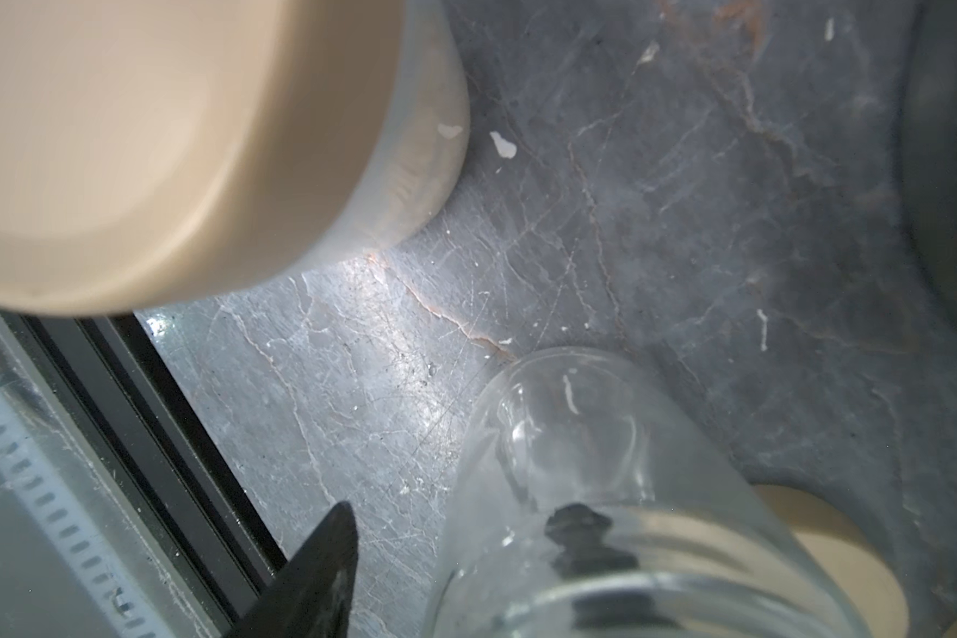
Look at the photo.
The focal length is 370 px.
> How close are the fingertips to the tan lid at (x=831, y=538), distance-wise? Roughly is fine. Use a full sentence.
Right now, the tan lid at (x=831, y=538) is 14 centimeters from the gripper tips.
